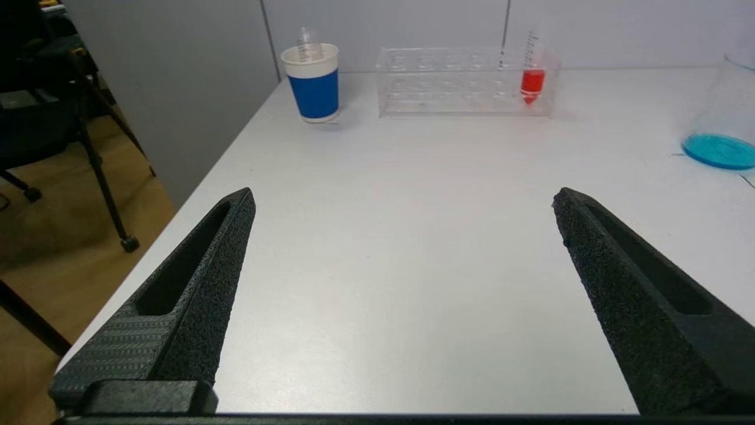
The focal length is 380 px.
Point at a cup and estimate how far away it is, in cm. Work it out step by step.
Pixel: (313, 75)
Edges: (291, 86), (337, 81)
Apparent span = sqrt((337 - 291)^2 + (86 - 81)^2) = 46 px
Actual span ≈ 6.5 cm
Distance = focal length * actual span / apparent span = 380 * 6.5 / 46 = 53.7 cm
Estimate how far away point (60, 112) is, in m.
1.430
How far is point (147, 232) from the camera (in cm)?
159.8
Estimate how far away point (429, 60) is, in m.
0.663
